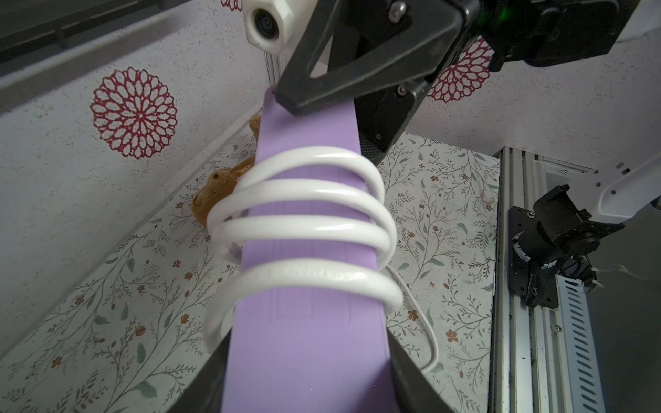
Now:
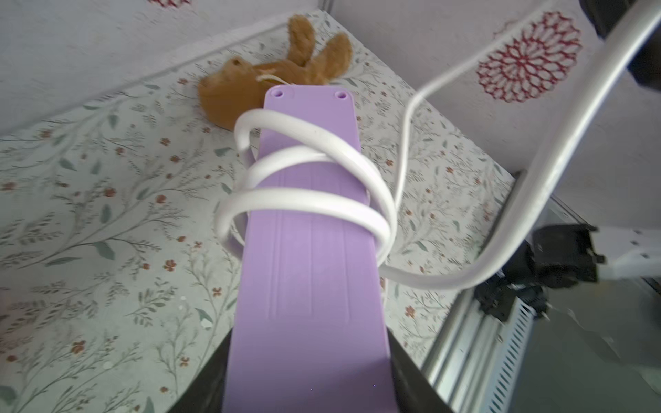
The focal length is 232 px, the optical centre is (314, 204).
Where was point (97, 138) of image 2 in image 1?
[120, 285]
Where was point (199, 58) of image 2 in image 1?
[188, 179]
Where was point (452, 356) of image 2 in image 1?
[516, 368]
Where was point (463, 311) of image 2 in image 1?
[506, 313]
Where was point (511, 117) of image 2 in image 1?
[468, 110]
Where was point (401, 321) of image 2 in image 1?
[447, 350]
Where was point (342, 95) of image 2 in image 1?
moved
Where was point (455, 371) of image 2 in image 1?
[527, 384]
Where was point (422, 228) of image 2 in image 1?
[430, 244]
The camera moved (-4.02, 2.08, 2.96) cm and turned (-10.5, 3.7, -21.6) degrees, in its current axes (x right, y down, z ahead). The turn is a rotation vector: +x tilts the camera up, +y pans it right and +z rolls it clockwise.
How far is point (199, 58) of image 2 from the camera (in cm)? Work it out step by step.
Match in image 1: (188, 179)
Lens distortion: small, but non-square pixels can throw off triangulation
Estimated depth ≈ 50.3 cm
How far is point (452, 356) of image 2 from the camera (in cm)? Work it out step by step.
Match in image 1: (516, 368)
Lens distortion: small, but non-square pixels can throw off triangulation
Estimated depth ≈ 38.0 cm
